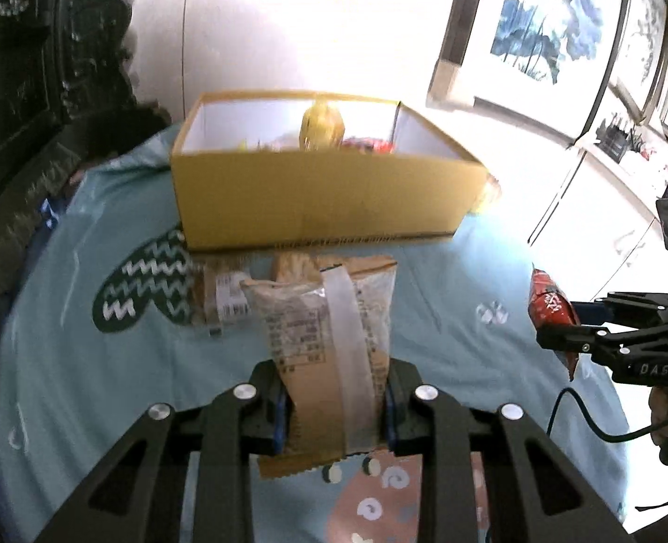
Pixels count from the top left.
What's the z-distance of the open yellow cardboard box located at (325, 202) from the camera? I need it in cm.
26.4 cm

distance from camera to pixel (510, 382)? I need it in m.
0.233 m

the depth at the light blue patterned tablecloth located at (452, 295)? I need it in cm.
30.2 cm

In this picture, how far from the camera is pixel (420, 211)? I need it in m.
0.306 m

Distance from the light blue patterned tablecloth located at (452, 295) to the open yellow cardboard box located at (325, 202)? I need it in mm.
172 mm

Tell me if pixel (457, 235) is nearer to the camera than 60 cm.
yes

